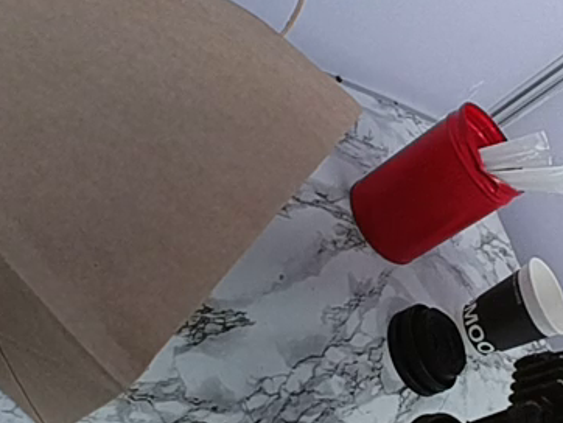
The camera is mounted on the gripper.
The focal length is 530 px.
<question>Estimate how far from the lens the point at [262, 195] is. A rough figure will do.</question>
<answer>27 cm.</answer>
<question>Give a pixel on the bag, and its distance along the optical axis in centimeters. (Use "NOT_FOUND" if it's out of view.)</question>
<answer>[55, 154], 21 cm</answer>
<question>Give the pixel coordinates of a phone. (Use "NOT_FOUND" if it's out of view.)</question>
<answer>NOT_FOUND</answer>
